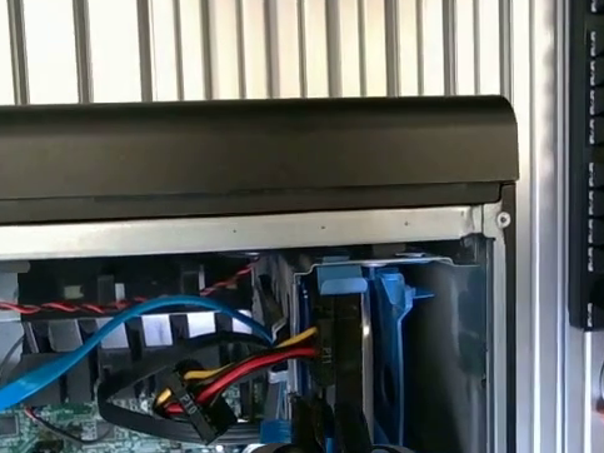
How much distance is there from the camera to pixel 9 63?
30.3 centimetres

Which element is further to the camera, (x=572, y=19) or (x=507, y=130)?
(x=572, y=19)

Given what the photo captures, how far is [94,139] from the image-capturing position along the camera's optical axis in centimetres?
14.9

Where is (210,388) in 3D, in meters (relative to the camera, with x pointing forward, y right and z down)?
(0.143, -0.027, 0.047)

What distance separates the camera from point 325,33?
0.326 meters

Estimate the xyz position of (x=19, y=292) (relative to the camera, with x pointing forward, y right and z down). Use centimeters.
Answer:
(21.0, -12.4, 2.9)

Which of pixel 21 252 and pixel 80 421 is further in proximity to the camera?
pixel 80 421

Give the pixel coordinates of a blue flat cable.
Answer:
[76,354]

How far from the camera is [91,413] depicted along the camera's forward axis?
0.983 feet

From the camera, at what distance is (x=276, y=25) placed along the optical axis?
1.055 feet

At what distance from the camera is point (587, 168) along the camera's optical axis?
13.07 inches

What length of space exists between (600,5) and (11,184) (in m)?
0.354

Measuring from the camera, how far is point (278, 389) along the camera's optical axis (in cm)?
23.4

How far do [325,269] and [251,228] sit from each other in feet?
0.111

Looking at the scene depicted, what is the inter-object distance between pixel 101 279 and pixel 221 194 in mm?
87

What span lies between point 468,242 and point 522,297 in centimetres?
20.8

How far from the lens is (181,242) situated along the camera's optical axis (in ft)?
0.503

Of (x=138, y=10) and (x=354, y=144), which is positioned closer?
(x=354, y=144)
